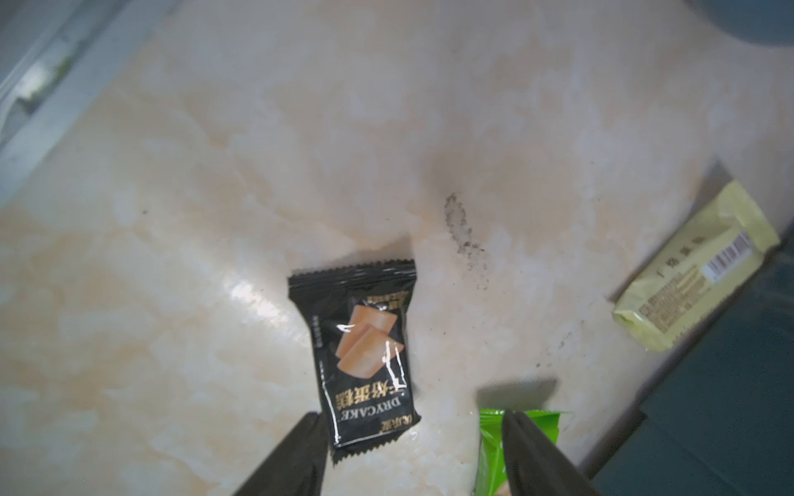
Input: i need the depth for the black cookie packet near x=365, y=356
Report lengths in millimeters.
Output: 125
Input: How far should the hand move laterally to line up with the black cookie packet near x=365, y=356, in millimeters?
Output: left by 18
